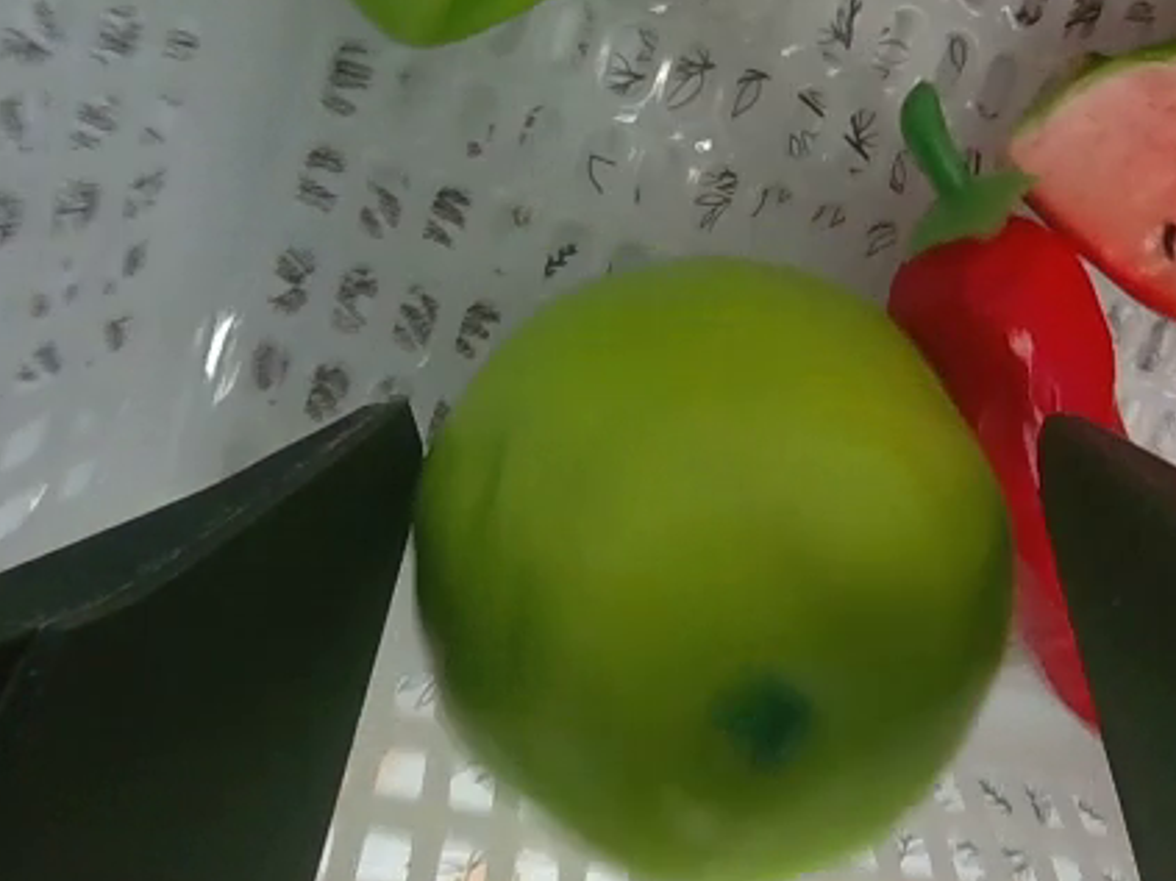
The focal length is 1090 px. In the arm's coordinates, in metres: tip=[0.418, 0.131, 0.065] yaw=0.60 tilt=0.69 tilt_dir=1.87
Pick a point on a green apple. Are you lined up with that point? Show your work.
Green apple: at (715, 560)
Going straight down, the gripper lands at: (724, 436)
Gap right in the image: about -0.011 m
Gap up in the image: about 0.002 m
Image right, in the arm's axes = (cos(yaw), sin(yaw)) = (cos(0.60), sin(0.60)) = (0.825, 0.565)
Image up, in the arm's axes = (-sin(yaw), cos(yaw)) = (-0.565, 0.825)
Move = gap right * image right + gap up * image up = -0.011 * (0.825, 0.565) + 0.002 * (-0.565, 0.825) = (-0.010, -0.005) m
Target = tip + move = (0.418, 0.131) + (-0.010, -0.005) = (0.408, 0.126) m
Distance to move = sqrt((-0.010)^2 + (-0.005)^2) = 0.011 m
Lined up (within 0.02 m)? 0.011 < 0.02, so yes
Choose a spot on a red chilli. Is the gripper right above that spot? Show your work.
Red chilli: at (1021, 379)
Going straight down, the gripper lands at: (724, 436)
Gap right in the image: about 0.043 m
Gap up in the image: about 0.006 m
Image right, in the arm's axes = (cos(yaw), sin(yaw)) = (cos(0.60), sin(0.60)) = (0.825, 0.565)
Image up, in the arm's axes = (-sin(yaw), cos(yaw)) = (-0.565, 0.825)
Move = gap right * image right + gap up * image up = 0.043 * (0.825, 0.565) + 0.006 * (-0.565, 0.825) = (0.032, 0.029) m
Target = tip + move = (0.418, 0.131) + (0.032, 0.029) = (0.450, 0.160) m
Distance to move = sqrt(0.032^2 + 0.029^2) = 0.043 m
Lined up (within 0.02 m)? 0.043 >= 0.02, so no
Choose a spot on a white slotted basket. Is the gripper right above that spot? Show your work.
White slotted basket: at (118, 45)
Going straight down, the gripper lands at: (724, 436)
Gap right in the image: about -0.072 m
Gap up in the image: about 0.052 m
Image right, in the arm's axes = (cos(yaw), sin(yaw)) = (cos(0.60), sin(0.60)) = (0.825, 0.565)
Image up, in the arm's axes = (-sin(yaw), cos(yaw)) = (-0.565, 0.825)
Move = gap right * image right + gap up * image up = -0.072 * (0.825, 0.565) + 0.052 * (-0.565, 0.825) = (-0.089, 0.002) m
Target = tip + move = (0.418, 0.131) + (-0.089, 0.002) = (0.329, 0.133) m
Distance to move = sqrt((-0.089)^2 + 0.002^2) = 0.089 m
Lined up (within 0.02 m)? 0.089 >= 0.02, so no
